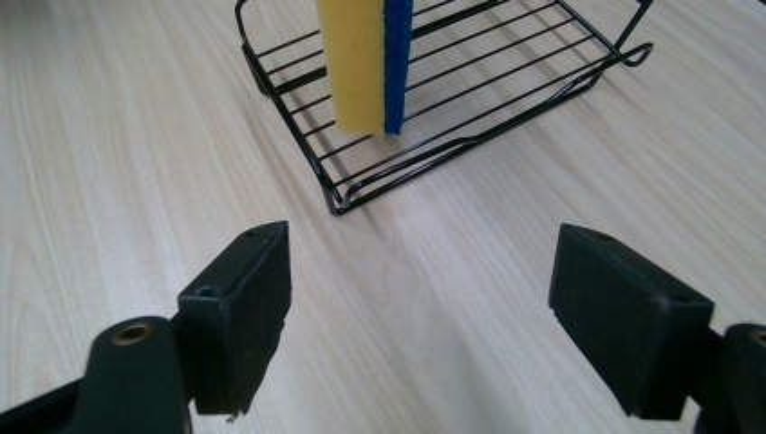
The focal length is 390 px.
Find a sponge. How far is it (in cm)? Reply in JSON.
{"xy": [365, 26], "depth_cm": 14.9}
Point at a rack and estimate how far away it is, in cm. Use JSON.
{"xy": [474, 94], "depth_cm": 26.8}
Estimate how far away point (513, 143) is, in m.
0.251
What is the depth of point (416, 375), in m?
0.189
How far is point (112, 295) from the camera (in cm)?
20.9
